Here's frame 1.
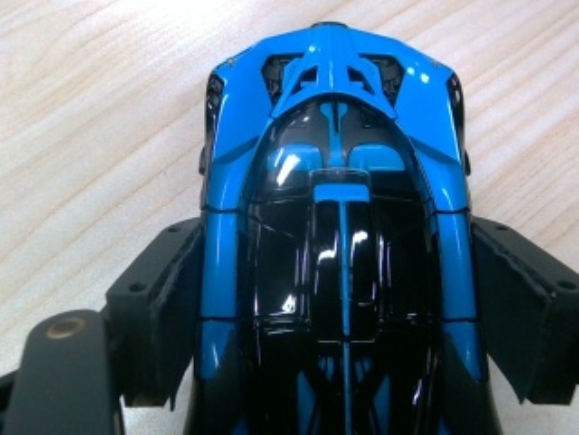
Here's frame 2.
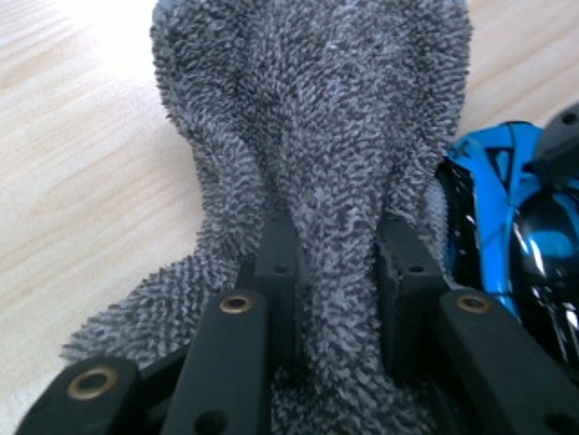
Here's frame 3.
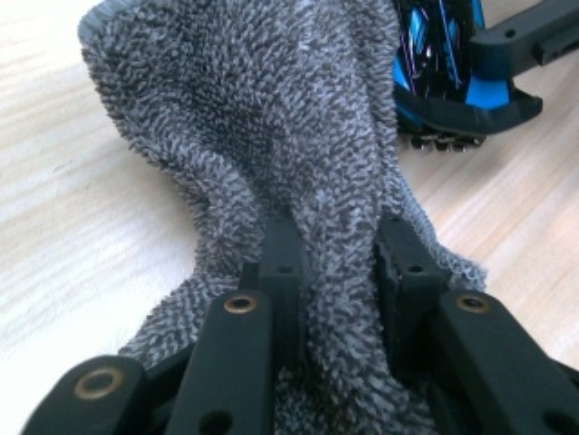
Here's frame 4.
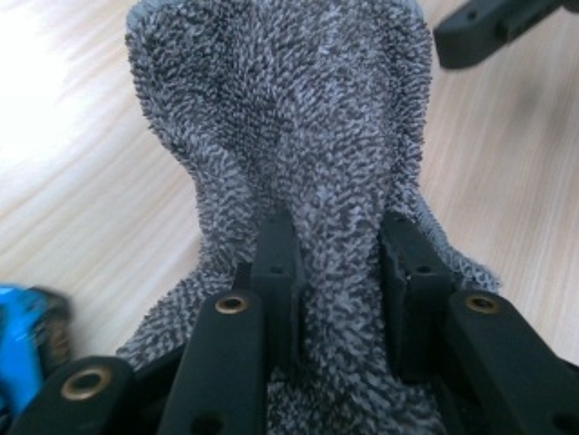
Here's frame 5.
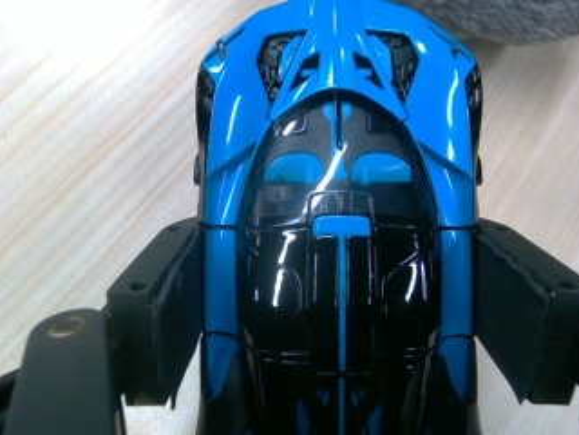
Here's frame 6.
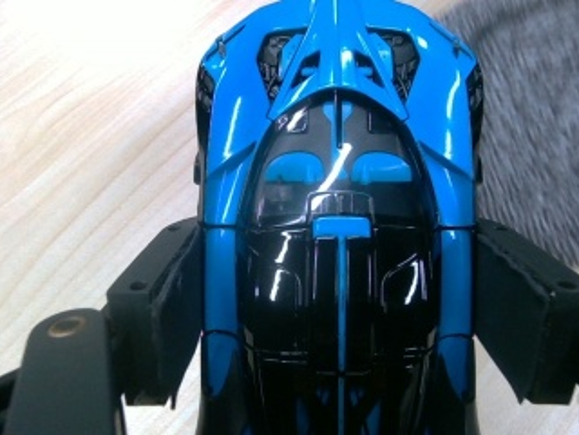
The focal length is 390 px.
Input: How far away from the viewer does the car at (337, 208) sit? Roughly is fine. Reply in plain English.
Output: Around 8 cm.
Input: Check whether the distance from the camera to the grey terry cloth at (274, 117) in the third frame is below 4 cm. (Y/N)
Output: N.
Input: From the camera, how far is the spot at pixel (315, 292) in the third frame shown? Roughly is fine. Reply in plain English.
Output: The spot at pixel (315, 292) in the third frame shown sits about 8 cm away.
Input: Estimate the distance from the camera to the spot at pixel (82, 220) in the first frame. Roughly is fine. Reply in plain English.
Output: About 12 cm from the camera.
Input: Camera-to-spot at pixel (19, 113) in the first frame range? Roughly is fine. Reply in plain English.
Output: The depth is 13 cm.
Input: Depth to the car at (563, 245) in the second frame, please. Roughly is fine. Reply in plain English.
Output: I'd say 10 cm.
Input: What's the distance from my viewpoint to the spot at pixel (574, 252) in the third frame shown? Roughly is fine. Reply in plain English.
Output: About 16 cm.
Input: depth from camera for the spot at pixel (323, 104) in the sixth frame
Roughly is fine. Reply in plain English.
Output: Close to 8 cm.
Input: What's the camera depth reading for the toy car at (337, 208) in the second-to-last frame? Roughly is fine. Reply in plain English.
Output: 8 cm, roughly.
